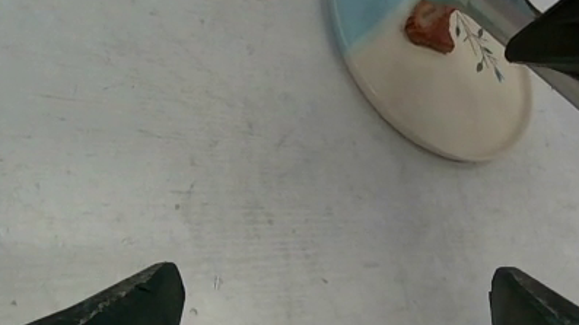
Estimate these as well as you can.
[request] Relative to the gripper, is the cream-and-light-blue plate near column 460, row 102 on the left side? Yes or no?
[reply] no
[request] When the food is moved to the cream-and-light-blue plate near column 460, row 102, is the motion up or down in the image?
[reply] down
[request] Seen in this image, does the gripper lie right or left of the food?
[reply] left
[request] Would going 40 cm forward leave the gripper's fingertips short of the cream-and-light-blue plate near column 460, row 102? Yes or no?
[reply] no
